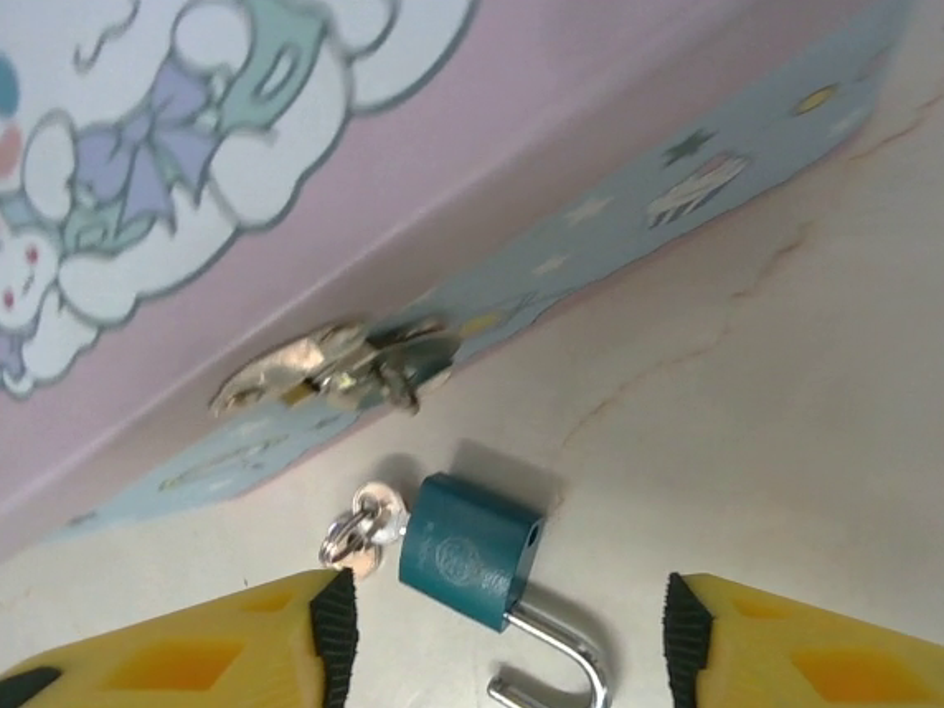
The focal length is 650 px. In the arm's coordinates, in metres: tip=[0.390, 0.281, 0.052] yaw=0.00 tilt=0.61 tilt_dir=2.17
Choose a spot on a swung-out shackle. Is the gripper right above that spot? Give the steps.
Swung-out shackle: at (560, 679)
Where the gripper would land: (579, 545)
Offset right in the image: about -0.004 m
Offset up in the image: about -0.028 m
Image right, in the arm's axes = (cos(yaw), sin(yaw)) = (cos(0.00), sin(0.00)) = (1.000, 0.000)
Image up, in the arm's axes = (-sin(yaw), cos(yaw)) = (0.000, 1.000)
Move = offset right * image right + offset up * image up = -0.004 * (1.000, 0.000) + (-0.028) * (0.000, 1.000) = (-0.004, -0.028) m
New position = tip + move = (0.390, 0.281) + (-0.004, -0.028) = (0.386, 0.253) m
Distance to move = sqrt((-0.004)^2 + (-0.028)^2) = 0.028 m
Lined up (within 0.02 m)? 0.028 >= 0.02, so no
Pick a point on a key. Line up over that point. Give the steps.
Key: at (360, 528)
Where the gripper would land: (579, 545)
Offset right in the image: about -0.051 m
Offset up in the image: about -0.001 m
Image right, in the arm's axes = (cos(yaw), sin(yaw)) = (cos(0.00), sin(0.00)) = (1.000, 0.000)
Image up, in the arm's axes = (-sin(yaw), cos(yaw)) = (0.000, 1.000)
Move = offset right * image right + offset up * image up = -0.051 * (1.000, 0.000) + (-0.001) * (0.000, 1.000) = (-0.051, -0.001) m
New position = tip + move = (0.390, 0.281) + (-0.051, -0.001) = (0.339, 0.280) m
Distance to move = sqrt((-0.051)^2 + (-0.001)^2) = 0.051 m
Lined up to begin with (within 0.02 m)? 0.051 >= 0.02, so no
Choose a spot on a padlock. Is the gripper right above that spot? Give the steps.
Padlock: at (462, 552)
Where the gripper would land: (579, 545)
Offset right in the image: about -0.021 m
Offset up in the image: about -0.001 m
Image right, in the arm's axes = (cos(yaw), sin(yaw)) = (cos(0.00), sin(0.00)) = (1.000, 0.000)
Image up, in the arm's axes = (-sin(yaw), cos(yaw)) = (0.000, 1.000)
Move = offset right * image right + offset up * image up = -0.021 * (1.000, 0.000) + (-0.001) * (0.000, 1.000) = (-0.021, -0.001) m
New position = tip + move = (0.390, 0.281) + (-0.021, -0.001) = (0.369, 0.280) m
Distance to move = sqrt((-0.021)^2 + (-0.001)^2) = 0.021 m
Lined up (within 0.02 m)? 0.021 >= 0.02, so no
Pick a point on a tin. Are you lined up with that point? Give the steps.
Tin: at (522, 155)
Where the gripper would land: (579, 545)
Offset right in the image: about 0.014 m, after correcting for the viewing angle (in raw pixels, the point is left of the landing spot)
Offset up in the image: about 0.051 m
Image right, in the arm's axes = (cos(yaw), sin(yaw)) = (cos(0.00), sin(0.00)) = (1.000, 0.000)
Image up, in the arm's axes = (-sin(yaw), cos(yaw)) = (0.000, 1.000)
Move = offset right * image right + offset up * image up = 0.014 * (1.000, 0.000) + 0.051 * (0.000, 1.000) = (0.014, 0.051) m
New position = tip + move = (0.390, 0.281) + (0.014, 0.051) = (0.404, 0.332) m
Distance to move = sqrt(0.014^2 + 0.051^2) = 0.053 m
Lined up (within 0.02 m)? 0.053 >= 0.02, so no
